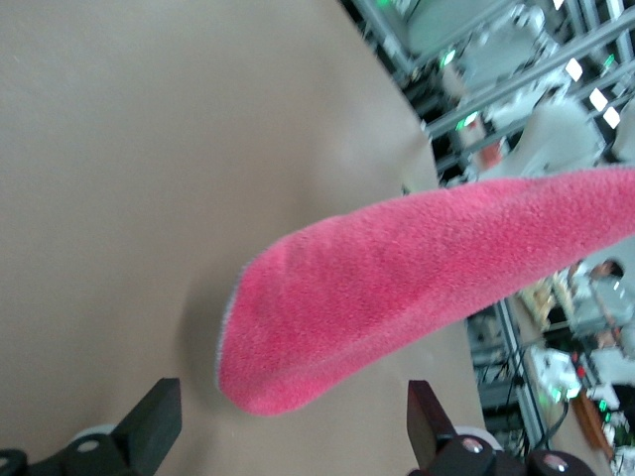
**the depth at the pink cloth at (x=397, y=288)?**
20.4 cm

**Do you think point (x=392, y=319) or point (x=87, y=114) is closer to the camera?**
point (x=392, y=319)

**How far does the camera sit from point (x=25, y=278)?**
24.4 cm

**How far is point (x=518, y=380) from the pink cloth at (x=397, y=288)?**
142.2 cm

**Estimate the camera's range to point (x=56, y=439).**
22.5 cm

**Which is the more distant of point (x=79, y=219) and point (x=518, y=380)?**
point (x=518, y=380)

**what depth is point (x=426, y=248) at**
19.9 cm

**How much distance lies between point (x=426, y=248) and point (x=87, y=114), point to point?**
30.6 cm

